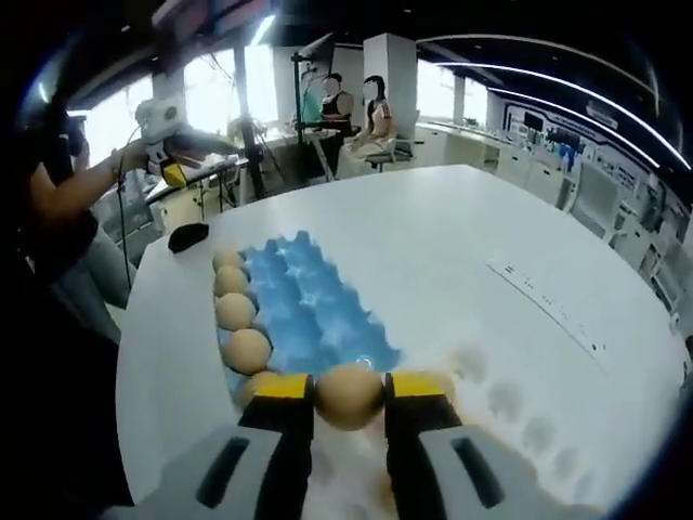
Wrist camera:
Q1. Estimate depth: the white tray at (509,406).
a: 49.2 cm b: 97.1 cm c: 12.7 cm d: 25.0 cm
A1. c

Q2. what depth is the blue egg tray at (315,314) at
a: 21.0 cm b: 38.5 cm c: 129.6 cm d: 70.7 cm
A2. a

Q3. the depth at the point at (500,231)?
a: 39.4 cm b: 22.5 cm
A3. a

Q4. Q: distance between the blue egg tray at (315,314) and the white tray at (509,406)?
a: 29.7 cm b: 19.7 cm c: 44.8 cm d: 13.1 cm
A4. b

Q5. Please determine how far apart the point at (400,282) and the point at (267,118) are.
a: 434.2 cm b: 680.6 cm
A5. a

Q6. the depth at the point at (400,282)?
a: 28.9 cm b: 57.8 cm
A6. a

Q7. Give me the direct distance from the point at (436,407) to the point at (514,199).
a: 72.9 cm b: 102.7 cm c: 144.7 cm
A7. a

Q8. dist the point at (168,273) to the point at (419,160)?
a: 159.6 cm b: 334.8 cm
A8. b

